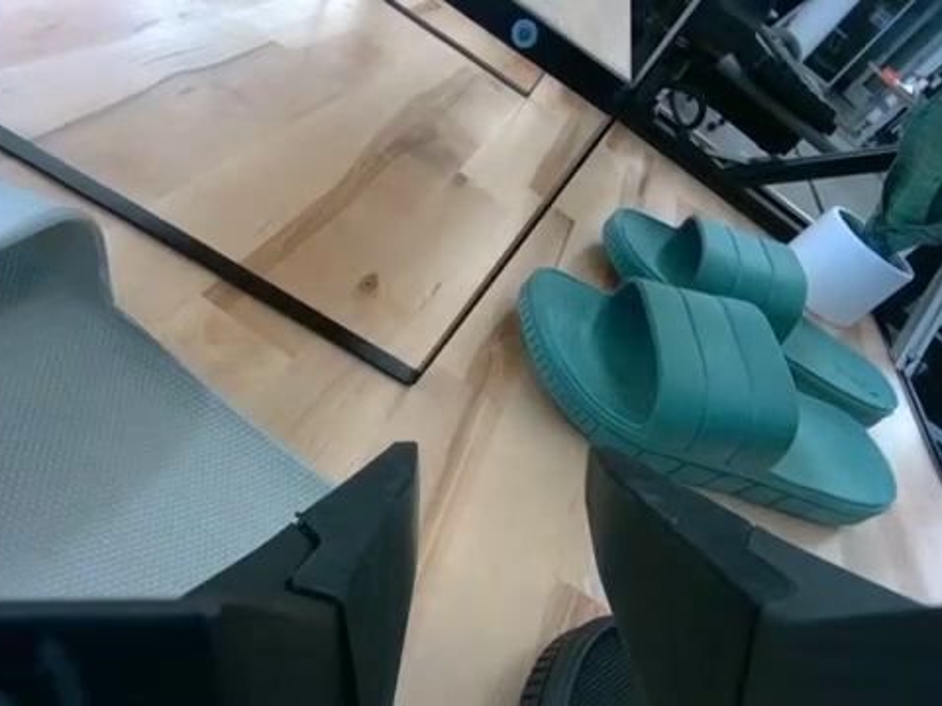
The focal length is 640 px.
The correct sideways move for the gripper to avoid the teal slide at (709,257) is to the left.
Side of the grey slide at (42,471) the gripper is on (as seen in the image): right
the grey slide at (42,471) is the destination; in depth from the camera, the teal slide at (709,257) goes closer
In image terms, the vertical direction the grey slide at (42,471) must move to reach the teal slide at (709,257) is up.
